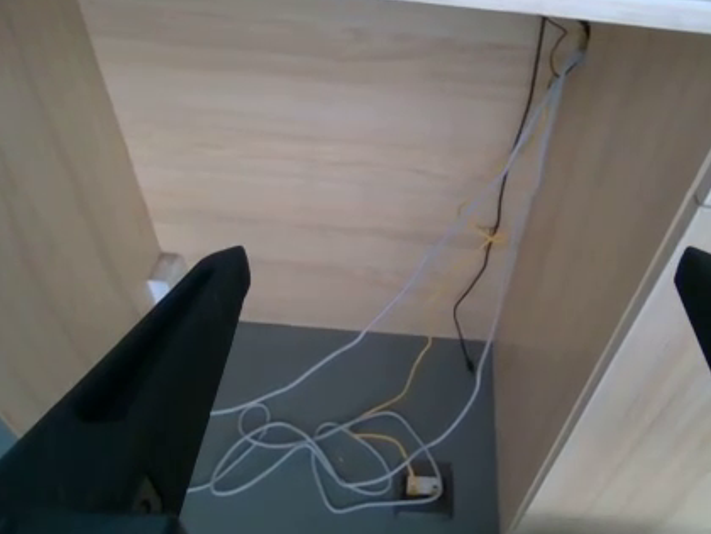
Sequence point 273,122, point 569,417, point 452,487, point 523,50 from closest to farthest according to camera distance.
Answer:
point 569,417
point 523,50
point 273,122
point 452,487

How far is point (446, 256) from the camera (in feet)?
3.27

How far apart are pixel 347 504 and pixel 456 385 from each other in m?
0.31

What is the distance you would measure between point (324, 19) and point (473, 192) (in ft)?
1.12

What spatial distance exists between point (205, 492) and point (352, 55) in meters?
0.78

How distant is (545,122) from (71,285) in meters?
0.73

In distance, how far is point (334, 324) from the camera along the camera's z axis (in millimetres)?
1196

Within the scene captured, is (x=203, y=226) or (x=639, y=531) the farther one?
(x=203, y=226)

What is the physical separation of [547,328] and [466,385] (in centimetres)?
40.2

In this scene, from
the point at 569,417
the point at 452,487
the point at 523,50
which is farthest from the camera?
the point at 452,487

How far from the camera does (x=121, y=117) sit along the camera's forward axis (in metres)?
0.92

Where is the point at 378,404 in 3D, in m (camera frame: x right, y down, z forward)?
(0.046, 0.274, 1.081)

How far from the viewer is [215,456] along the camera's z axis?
1037mm

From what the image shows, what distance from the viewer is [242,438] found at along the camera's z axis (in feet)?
3.45

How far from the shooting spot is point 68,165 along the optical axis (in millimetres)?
812

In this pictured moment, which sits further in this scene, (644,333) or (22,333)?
(22,333)

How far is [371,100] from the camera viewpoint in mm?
809

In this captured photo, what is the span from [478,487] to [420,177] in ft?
1.87

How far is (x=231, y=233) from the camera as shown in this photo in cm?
106.0

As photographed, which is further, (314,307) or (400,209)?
(314,307)

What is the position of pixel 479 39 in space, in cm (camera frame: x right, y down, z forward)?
(16.4, -29.9, 71.5)

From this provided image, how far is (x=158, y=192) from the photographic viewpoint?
101.5 cm

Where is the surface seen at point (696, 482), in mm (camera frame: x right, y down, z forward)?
(456, 289, 669)
